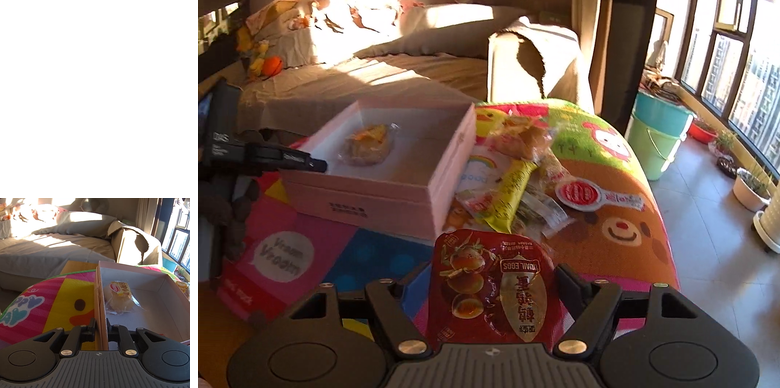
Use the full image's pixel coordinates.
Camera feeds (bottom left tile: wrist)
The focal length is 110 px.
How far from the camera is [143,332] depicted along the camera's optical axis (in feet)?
0.26

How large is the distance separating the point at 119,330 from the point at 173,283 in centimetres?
21.6

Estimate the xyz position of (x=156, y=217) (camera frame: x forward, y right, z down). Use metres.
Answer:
(0.683, 0.542, -0.681)

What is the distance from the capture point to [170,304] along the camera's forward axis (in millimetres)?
218

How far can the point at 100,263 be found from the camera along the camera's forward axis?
0.22 metres

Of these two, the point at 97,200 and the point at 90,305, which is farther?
the point at 97,200

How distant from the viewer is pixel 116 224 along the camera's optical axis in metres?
0.79

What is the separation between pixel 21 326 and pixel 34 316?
3.0cm

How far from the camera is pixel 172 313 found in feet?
0.67

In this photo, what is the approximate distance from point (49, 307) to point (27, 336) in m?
0.07

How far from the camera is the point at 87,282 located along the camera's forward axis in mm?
276

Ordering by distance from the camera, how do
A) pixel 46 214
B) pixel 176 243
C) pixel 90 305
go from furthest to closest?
pixel 176 243, pixel 46 214, pixel 90 305

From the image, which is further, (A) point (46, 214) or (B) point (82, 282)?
(A) point (46, 214)

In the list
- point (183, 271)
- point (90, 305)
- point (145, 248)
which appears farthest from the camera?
point (183, 271)

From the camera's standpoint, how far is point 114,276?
0.23m

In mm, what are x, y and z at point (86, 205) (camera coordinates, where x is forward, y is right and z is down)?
(954, -108, -1001)

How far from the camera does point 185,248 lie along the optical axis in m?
1.91

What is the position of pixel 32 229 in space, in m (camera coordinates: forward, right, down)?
(0.992, -0.745, -0.752)

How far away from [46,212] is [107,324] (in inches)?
52.11

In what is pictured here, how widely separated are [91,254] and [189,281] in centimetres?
232.4

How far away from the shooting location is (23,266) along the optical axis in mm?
648

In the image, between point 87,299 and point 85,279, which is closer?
point 87,299

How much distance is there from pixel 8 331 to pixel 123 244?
0.64 meters
